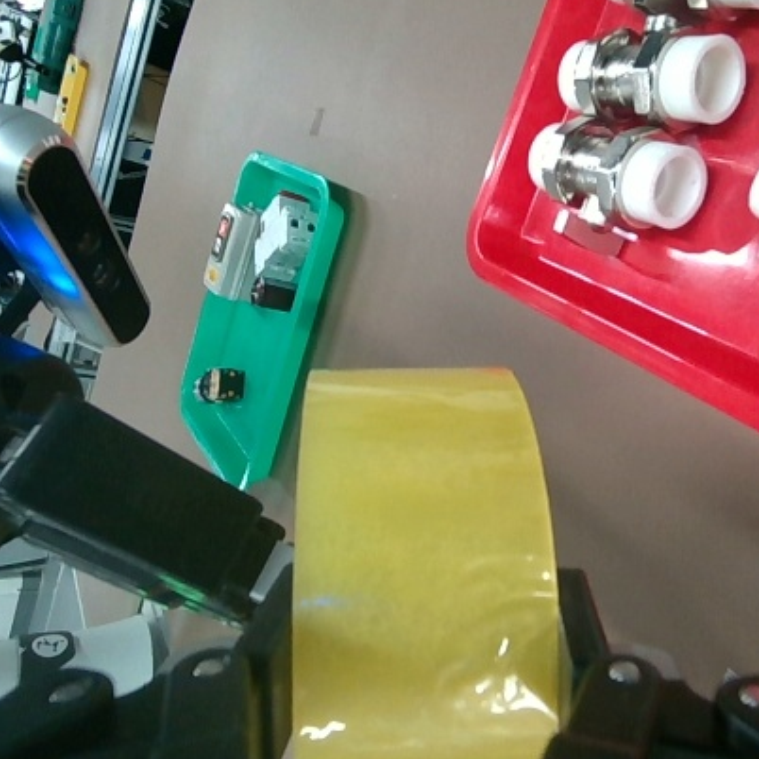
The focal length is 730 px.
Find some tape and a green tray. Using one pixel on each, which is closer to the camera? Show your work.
Tape: at (427, 593), depth ≈ 14.6 cm
Green tray: at (242, 337), depth ≈ 84.1 cm
Compare the depths: 14.6 < 84.1
Answer: tape
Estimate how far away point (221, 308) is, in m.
0.879
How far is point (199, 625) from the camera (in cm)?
83.0
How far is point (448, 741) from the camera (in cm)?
13.9
